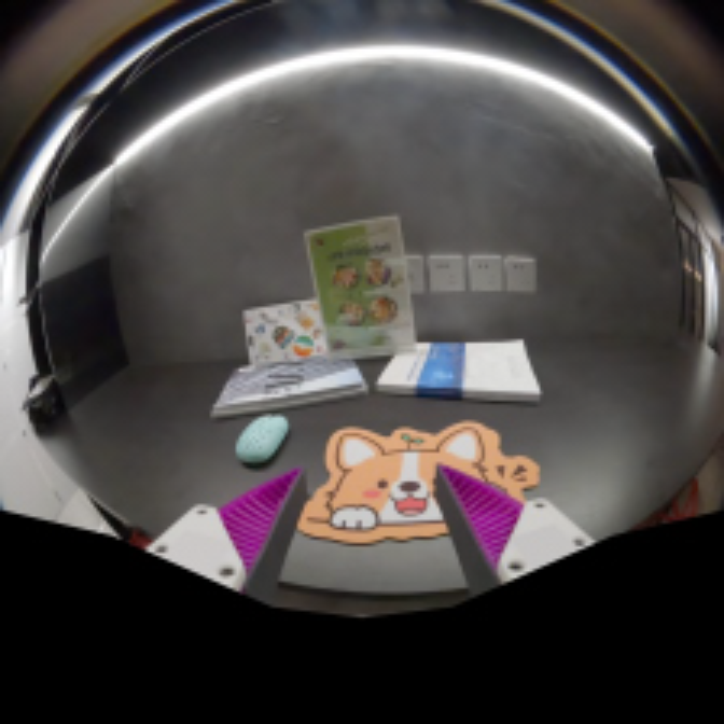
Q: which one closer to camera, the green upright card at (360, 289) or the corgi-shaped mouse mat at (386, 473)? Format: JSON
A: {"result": "corgi-shaped mouse mat"}
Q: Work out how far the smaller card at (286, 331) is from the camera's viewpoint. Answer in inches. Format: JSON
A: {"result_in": 27.7}
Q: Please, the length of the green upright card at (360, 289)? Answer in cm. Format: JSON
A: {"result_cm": 30.3}
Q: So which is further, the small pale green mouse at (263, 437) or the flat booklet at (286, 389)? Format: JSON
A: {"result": "flat booklet"}
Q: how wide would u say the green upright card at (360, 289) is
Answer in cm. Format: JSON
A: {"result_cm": 19.6}
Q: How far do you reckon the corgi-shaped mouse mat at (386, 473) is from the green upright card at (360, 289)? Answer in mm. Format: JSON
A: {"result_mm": 418}
